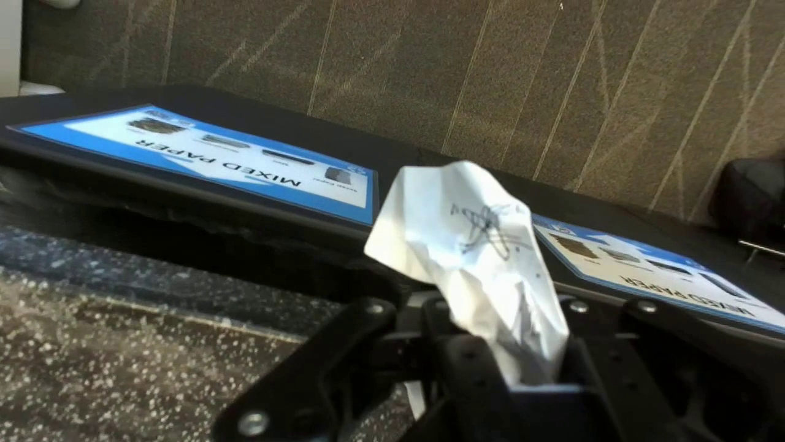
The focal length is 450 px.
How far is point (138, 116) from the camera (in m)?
0.486
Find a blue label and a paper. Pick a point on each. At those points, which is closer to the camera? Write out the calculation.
Blue label: pixel (145, 135), depth: about 42.5 cm
Paper: pixel (451, 237), depth: about 14.1 cm
Compare the depths: 14.1 < 42.5
Answer: paper
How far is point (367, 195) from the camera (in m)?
0.459
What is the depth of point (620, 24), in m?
0.966
